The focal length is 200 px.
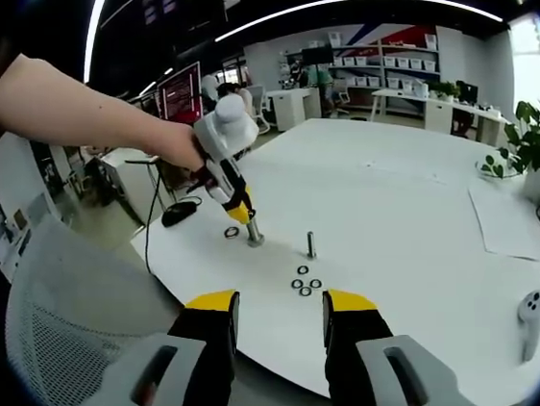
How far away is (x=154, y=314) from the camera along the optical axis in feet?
0.956

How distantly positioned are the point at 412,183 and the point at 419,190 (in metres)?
0.038

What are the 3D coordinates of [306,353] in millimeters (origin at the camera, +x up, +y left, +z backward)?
(-194, -46, -207)

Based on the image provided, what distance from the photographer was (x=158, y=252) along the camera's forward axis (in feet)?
1.392

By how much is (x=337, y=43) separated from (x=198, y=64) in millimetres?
5182

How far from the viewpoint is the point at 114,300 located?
31.9cm

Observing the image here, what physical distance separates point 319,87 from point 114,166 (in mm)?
3683

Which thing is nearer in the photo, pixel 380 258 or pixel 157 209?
pixel 380 258

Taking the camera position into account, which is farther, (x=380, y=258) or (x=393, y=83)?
(x=393, y=83)

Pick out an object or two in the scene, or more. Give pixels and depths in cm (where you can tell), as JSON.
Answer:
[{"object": "upright stud", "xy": [254, 233], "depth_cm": 37.6}, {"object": "white table", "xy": [404, 215], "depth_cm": 37.0}, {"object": "potted plant", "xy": [539, 146]}, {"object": "black mouse", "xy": [181, 213], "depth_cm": 51.5}, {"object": "mesh chair", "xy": [67, 329]}]

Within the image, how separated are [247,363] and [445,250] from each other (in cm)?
38.3

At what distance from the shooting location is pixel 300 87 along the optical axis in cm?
406.7

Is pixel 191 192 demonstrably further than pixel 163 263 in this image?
Yes

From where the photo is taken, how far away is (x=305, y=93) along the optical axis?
3.413 metres

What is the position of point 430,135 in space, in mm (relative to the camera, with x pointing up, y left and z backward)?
(338, -798, -733)

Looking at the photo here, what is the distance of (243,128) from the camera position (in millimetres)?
236

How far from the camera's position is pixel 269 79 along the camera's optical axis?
5.233 meters

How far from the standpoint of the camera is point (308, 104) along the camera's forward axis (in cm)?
362.5
